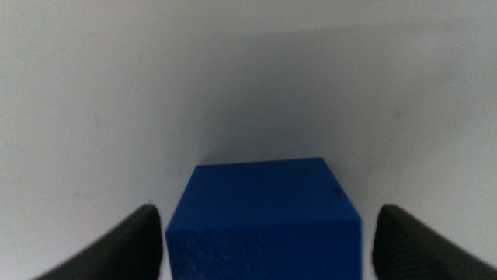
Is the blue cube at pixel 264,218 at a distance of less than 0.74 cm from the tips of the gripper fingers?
Nope.
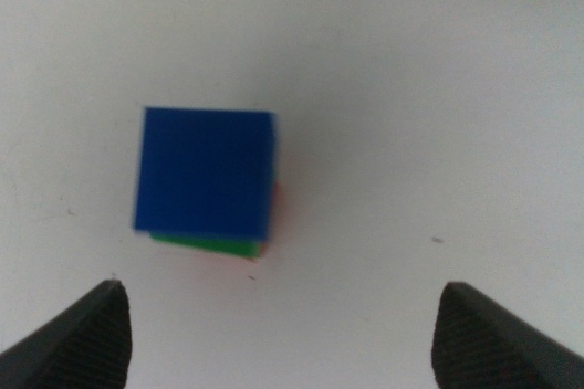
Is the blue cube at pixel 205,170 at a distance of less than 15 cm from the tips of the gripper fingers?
Yep.
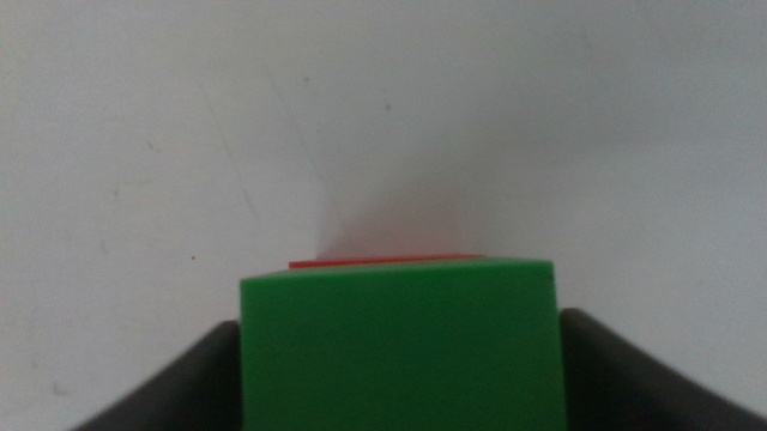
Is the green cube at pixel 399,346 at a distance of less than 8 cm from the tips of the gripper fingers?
Yep.
